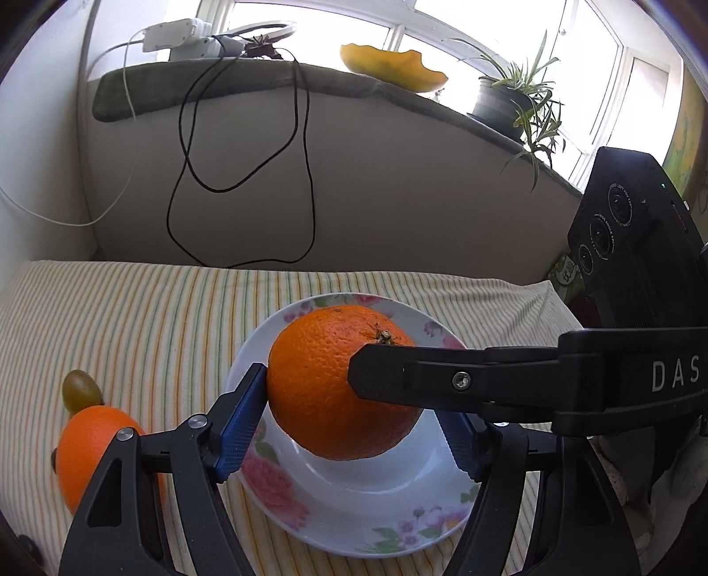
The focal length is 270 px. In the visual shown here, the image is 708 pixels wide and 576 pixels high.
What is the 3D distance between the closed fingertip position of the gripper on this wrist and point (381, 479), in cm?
8.1

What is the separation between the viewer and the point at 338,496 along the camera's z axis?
122mm

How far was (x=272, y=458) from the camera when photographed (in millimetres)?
122

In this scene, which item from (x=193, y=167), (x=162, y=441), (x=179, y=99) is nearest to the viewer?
(x=162, y=441)

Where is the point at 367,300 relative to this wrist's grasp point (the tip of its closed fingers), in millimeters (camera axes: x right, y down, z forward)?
(14, -31, 78)

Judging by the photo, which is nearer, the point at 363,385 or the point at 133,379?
the point at 363,385

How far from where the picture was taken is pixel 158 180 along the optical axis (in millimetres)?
307

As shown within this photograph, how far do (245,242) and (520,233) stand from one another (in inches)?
23.77

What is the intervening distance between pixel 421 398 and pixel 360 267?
47.3 cm

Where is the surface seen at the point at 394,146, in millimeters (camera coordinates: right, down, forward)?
(68, -227, 368)

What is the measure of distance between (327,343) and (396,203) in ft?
1.292

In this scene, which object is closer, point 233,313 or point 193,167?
point 233,313

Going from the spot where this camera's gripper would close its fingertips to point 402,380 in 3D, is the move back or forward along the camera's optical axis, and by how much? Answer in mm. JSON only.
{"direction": "back", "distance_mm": 54}

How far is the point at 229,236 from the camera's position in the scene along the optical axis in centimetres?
41.5

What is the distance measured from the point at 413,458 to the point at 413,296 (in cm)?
16.5

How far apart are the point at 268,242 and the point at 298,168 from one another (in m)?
0.139

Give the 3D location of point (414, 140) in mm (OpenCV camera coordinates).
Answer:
(100, -240, 365)

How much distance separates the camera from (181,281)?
208 mm

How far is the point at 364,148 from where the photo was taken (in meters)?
0.363

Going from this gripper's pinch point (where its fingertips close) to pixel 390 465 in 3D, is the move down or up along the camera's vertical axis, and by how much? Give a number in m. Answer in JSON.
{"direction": "down", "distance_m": 0.074}

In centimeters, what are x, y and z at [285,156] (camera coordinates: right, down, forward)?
(-9.1, -19.9, 34.4)

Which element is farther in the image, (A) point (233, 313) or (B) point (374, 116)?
(B) point (374, 116)

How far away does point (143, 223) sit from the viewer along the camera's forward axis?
0.346 metres

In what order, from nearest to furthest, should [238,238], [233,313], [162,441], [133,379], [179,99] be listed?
[162,441], [133,379], [233,313], [179,99], [238,238]

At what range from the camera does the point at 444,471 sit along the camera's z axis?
0.142 m

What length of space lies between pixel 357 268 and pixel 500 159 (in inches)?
14.03

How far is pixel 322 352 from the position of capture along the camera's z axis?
3.95 inches
